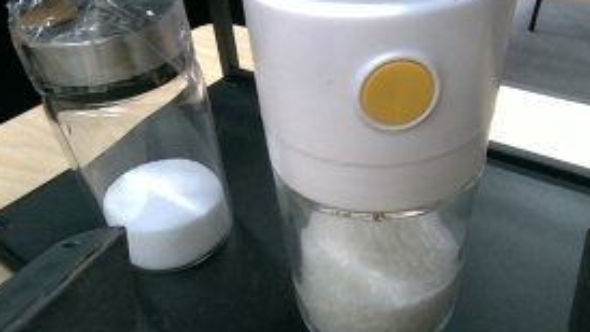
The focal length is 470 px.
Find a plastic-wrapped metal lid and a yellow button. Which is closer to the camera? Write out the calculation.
Plastic-wrapped metal lid: at (108, 57), depth ≈ 14.1 cm
Yellow button: at (399, 93), depth ≈ 9.0 cm
Compare the depths: 9.0 < 14.1
Closer: yellow button
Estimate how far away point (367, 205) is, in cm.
11.2
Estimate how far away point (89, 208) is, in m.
0.244
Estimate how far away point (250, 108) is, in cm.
31.0
